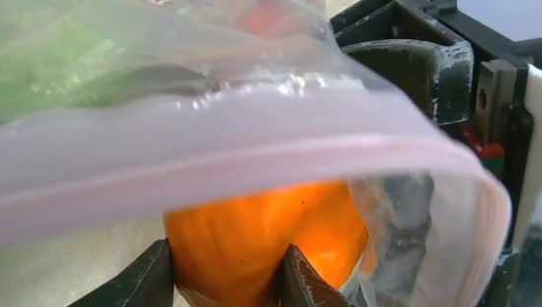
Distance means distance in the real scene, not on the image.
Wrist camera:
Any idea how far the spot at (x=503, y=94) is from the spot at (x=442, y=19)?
7.0 cm
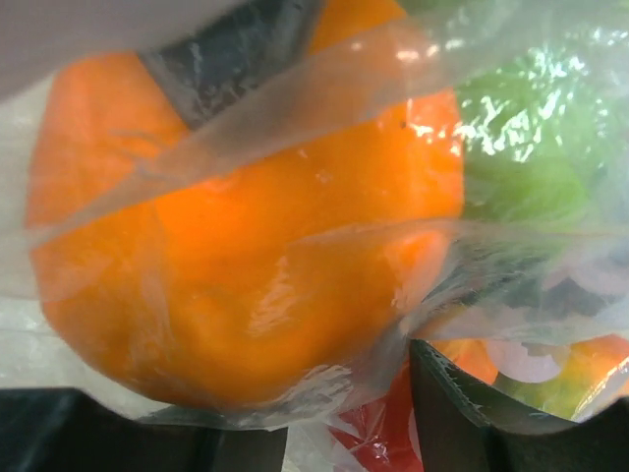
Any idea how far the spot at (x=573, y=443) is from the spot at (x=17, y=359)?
19.8 cm
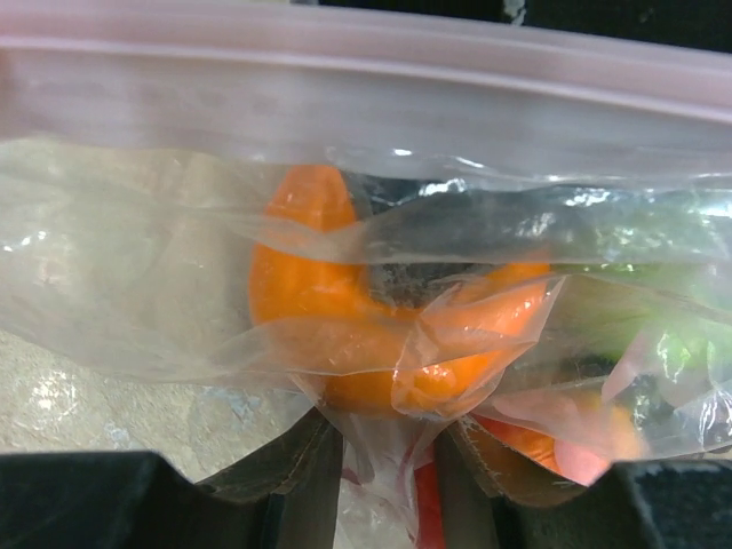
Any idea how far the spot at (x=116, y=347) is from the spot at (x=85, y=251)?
3.1 cm
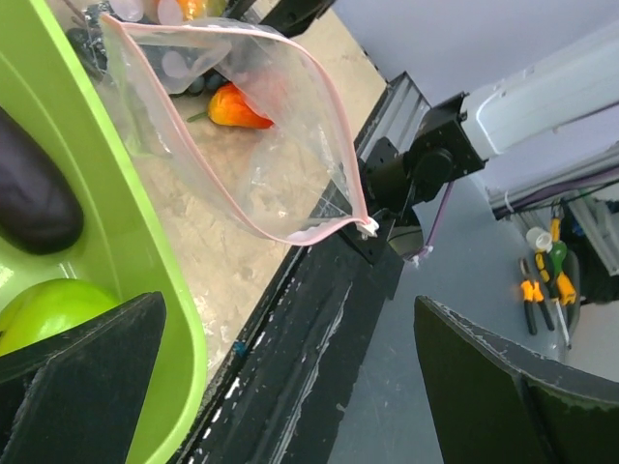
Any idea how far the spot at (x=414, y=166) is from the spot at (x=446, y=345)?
35.0 cm
